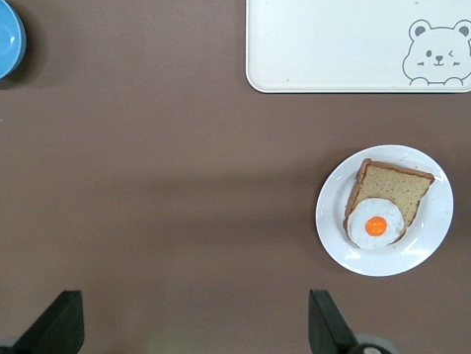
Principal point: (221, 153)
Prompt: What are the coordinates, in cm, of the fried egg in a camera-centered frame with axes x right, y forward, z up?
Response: (24.6, 61.1, -11.1)

